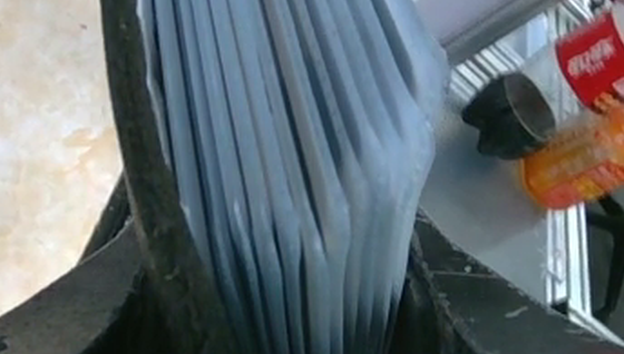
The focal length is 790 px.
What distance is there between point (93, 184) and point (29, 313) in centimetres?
52.2

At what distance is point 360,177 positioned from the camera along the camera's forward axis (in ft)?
0.270

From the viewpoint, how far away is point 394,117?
3.25 inches

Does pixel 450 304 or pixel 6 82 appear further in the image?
pixel 6 82

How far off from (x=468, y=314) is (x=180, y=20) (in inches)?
1.72

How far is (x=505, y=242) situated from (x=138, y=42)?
895 millimetres

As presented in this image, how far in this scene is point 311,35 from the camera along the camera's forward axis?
0.268 feet

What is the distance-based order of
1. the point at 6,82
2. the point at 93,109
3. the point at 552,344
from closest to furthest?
1. the point at 552,344
2. the point at 6,82
3. the point at 93,109

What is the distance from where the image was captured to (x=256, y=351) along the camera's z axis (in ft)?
0.292

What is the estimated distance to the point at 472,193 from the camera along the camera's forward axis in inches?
36.77

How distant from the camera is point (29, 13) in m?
0.612

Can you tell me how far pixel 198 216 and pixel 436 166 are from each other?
838 millimetres

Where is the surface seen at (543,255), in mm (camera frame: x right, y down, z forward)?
(283, 94, 984)

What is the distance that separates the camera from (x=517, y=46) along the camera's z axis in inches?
43.75

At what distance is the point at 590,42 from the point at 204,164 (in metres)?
0.849

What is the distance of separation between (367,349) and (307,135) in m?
0.029

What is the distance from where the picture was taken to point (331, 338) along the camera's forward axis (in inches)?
3.55

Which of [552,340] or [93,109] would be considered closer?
[552,340]

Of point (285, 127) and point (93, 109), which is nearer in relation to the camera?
point (285, 127)

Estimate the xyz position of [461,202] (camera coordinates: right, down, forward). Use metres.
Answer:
(0.170, 0.027, 0.911)

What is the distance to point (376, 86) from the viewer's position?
0.269 feet

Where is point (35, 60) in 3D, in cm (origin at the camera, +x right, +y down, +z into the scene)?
(-21.6, -9.0, 59.8)

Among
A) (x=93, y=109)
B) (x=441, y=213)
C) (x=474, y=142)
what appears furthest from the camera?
(x=474, y=142)
